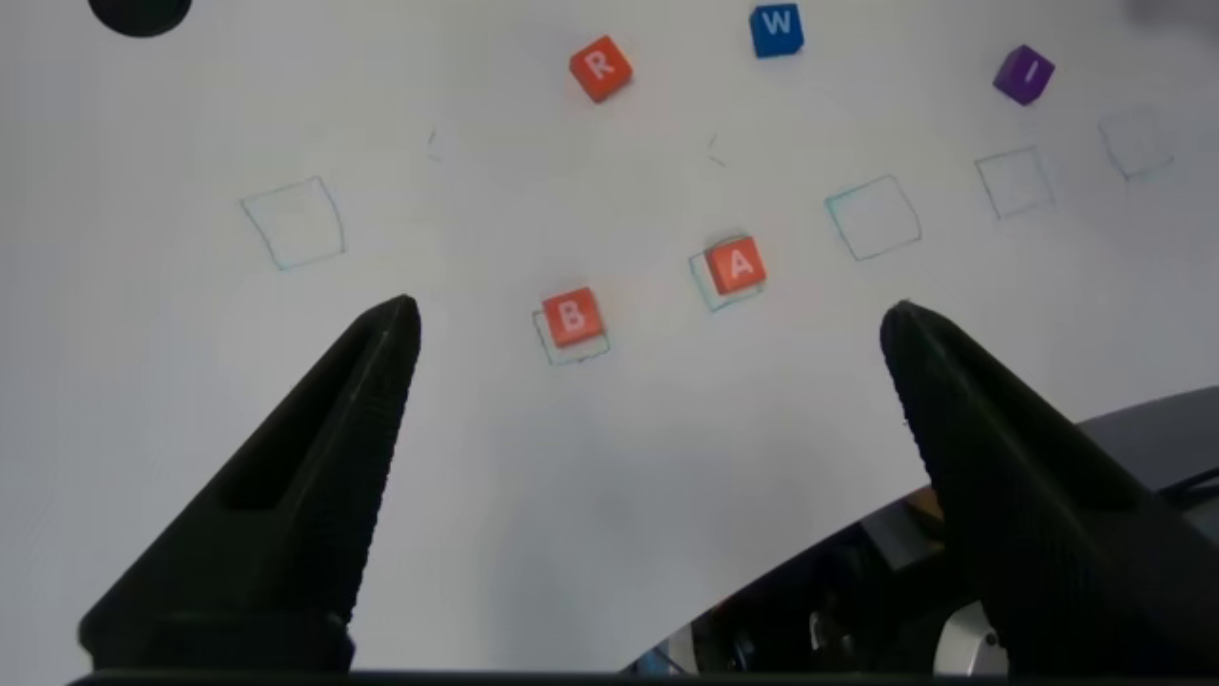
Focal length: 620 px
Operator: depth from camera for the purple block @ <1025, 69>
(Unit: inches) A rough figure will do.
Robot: The camera sees the purple block @ <1025, 69> at a depth of 17 inches.
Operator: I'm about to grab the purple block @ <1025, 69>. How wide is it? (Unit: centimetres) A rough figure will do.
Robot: For the purple block @ <1025, 69>, the width is 3 centimetres.
